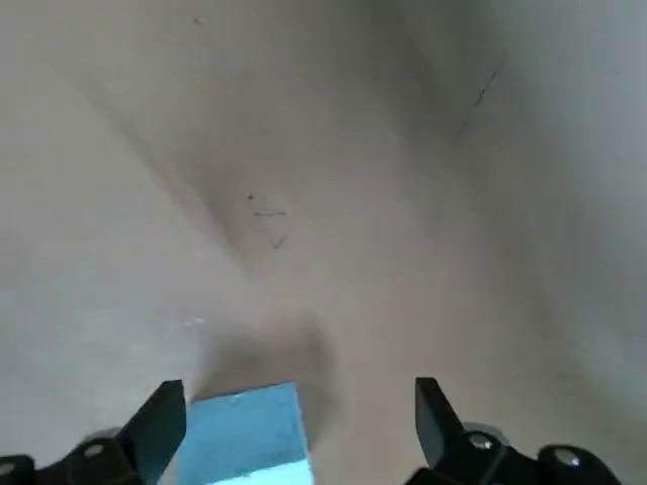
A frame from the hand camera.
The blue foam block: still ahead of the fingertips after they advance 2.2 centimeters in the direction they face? yes
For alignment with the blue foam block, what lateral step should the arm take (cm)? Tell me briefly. Estimate: 3.2 centimeters to the left.
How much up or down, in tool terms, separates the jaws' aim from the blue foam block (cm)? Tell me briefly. Jog 4.5 centimeters down.
